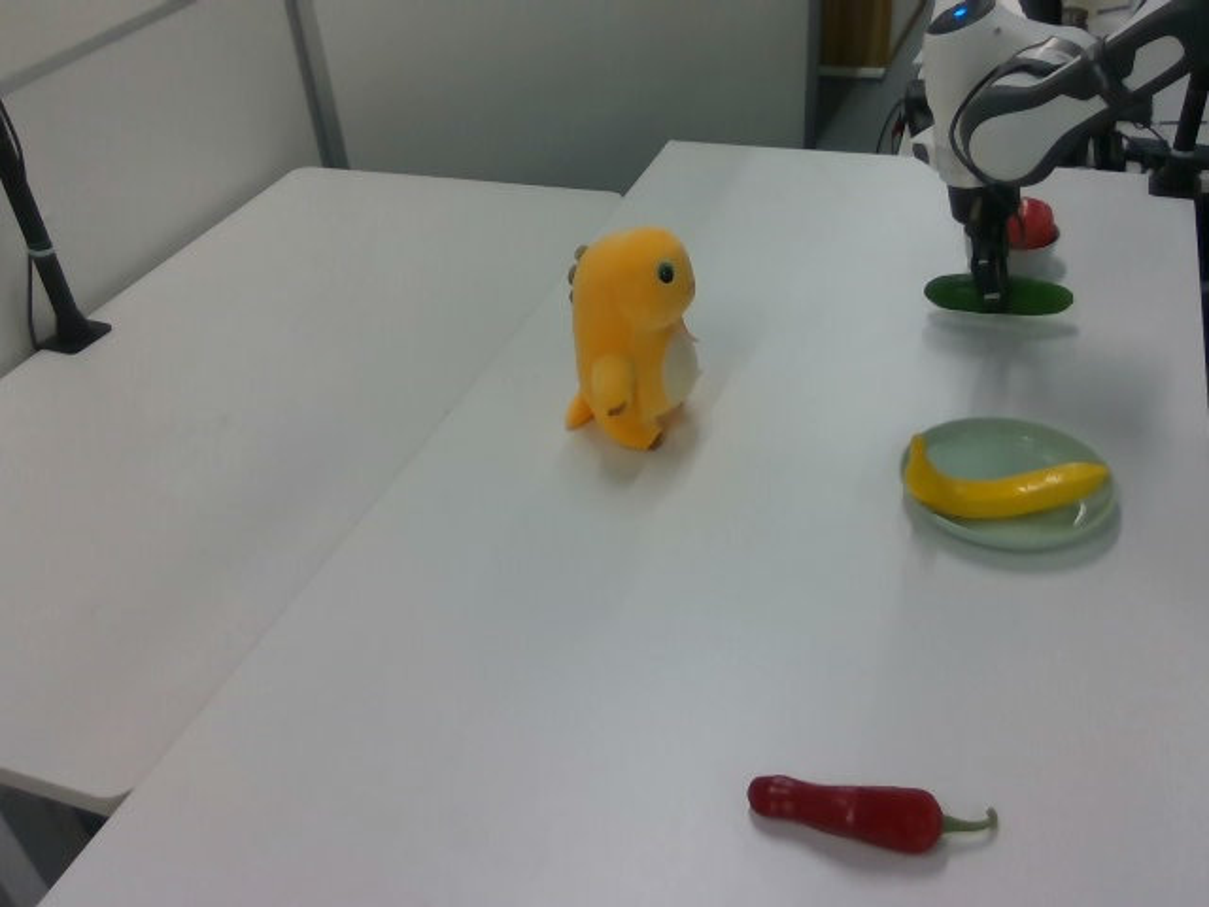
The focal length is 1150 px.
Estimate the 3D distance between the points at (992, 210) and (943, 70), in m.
0.177
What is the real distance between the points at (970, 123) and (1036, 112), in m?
0.068
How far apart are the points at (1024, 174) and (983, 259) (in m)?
0.195
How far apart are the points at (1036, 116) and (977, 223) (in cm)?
23.3
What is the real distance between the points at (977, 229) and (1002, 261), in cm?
5.8
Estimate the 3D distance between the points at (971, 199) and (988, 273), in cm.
8.6
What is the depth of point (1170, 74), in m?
0.976
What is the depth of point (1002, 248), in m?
1.307
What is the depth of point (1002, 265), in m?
1.317
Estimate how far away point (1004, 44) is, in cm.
113.2
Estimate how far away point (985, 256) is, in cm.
128.3
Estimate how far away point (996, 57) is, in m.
1.143
